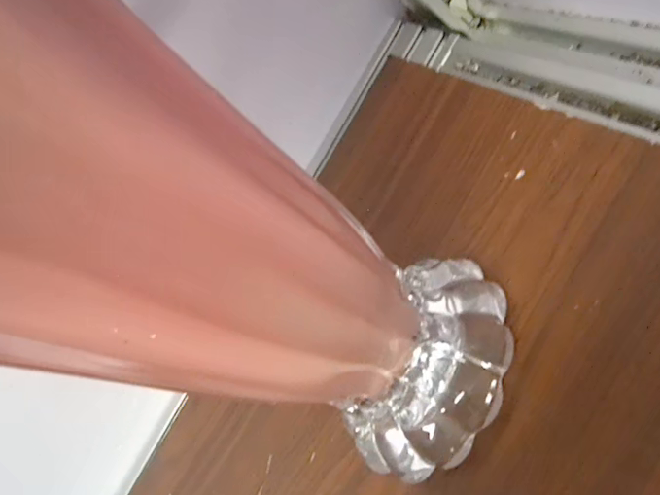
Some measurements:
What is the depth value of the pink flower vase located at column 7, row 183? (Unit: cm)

~14.9 cm

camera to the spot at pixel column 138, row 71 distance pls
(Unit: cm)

~17.2 cm

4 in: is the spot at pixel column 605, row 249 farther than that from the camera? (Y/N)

Y

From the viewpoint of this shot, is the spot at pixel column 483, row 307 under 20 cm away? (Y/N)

N

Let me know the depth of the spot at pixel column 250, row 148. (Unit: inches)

~8.0 in

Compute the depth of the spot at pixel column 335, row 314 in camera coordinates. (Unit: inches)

~8.7 in

